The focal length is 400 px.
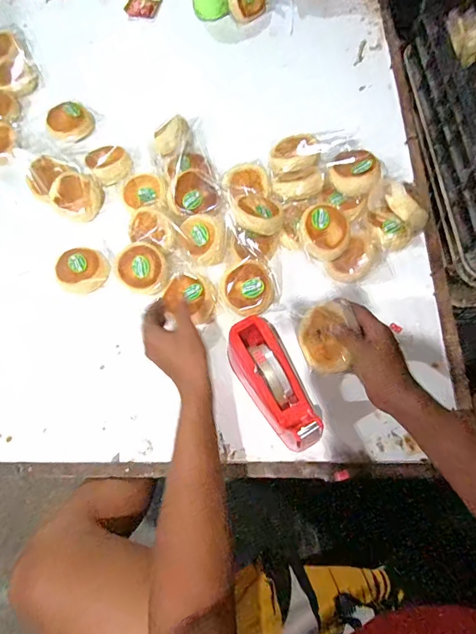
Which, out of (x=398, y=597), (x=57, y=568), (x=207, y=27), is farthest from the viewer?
(x=207, y=27)

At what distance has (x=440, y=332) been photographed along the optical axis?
2.151 ft

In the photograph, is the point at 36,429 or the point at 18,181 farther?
the point at 18,181

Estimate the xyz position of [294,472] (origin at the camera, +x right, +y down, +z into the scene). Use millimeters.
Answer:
(85, 233, 595)

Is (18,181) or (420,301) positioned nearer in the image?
(420,301)

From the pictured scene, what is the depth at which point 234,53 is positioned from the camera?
1003 mm

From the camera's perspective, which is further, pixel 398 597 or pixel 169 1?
pixel 169 1

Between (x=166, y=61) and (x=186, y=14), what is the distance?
0.435ft

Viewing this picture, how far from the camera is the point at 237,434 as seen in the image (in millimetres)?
629

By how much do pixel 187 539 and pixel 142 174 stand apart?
67.0 cm

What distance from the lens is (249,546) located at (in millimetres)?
540

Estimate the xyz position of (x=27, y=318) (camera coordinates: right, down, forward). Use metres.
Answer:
(-0.389, 0.002, 0.734)

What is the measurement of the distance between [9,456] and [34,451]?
0.038 metres

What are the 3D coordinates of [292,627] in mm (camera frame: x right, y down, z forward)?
(61, 351, 449)

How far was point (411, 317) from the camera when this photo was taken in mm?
673

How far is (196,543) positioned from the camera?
38.2 centimetres

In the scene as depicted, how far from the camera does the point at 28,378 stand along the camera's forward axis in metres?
0.683

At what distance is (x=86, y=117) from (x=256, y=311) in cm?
58.9

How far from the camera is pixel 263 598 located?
47.4 centimetres

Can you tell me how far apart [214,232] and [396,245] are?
0.317 meters

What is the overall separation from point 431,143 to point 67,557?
3.105 feet

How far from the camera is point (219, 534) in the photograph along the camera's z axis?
39.5 centimetres

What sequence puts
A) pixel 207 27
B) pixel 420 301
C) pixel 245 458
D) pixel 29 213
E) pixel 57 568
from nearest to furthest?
pixel 57 568
pixel 245 458
pixel 420 301
pixel 29 213
pixel 207 27
